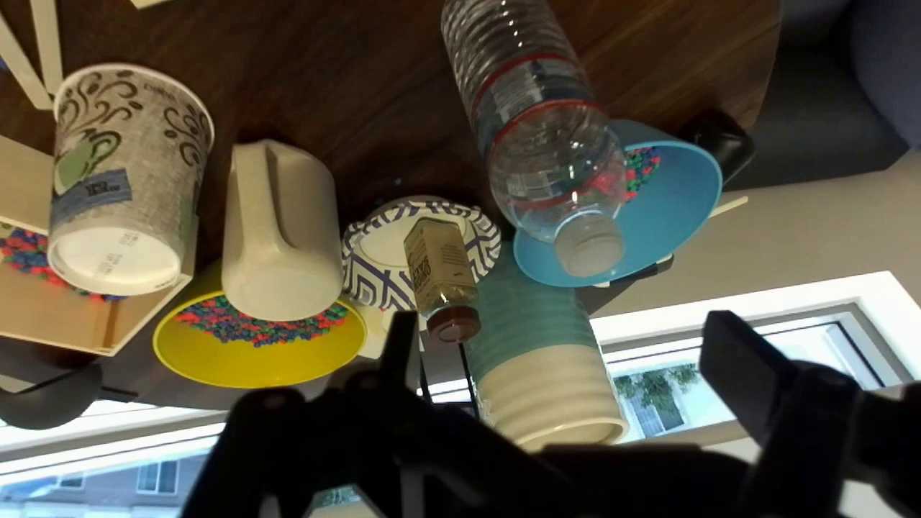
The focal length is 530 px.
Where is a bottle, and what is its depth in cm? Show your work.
Position in the image: (543, 137)
Edges: (479, 151), (604, 110)
Apparent span = √((604 - 479)² + (151 - 110)²) = 132 px
Physical span ≈ 6.4 cm
Distance from the camera = focal length · physical span / apparent span = 530 · 6.4 / 132 = 25.7 cm
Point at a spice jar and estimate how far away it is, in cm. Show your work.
Position in the image: (443, 276)
Edges: (430, 218), (458, 341)
Apparent span = √((458 - 430)² + (341 - 218)²) = 126 px
Physical span ≈ 10.5 cm
Distance from the camera = focal length · physical span / apparent span = 530 · 10.5 / 126 = 44.2 cm
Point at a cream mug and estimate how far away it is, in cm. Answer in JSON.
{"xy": [280, 230], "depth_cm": 34.5}
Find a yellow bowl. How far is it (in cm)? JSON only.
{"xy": [258, 352], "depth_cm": 53.5}
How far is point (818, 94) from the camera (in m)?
1.14
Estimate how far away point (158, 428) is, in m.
1.05
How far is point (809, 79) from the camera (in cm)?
114.5
